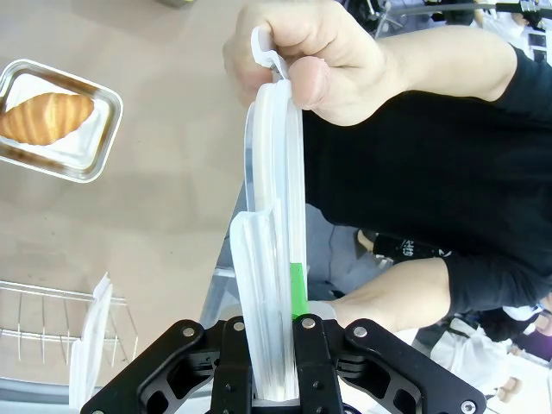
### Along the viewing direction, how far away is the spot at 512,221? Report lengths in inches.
14.8 in

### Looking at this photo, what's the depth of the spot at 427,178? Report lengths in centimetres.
47.2 cm

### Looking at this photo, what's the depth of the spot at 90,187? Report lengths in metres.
0.409 m

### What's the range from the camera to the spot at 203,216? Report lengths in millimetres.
543 mm

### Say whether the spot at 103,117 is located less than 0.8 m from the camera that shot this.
yes

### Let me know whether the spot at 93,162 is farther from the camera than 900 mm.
no

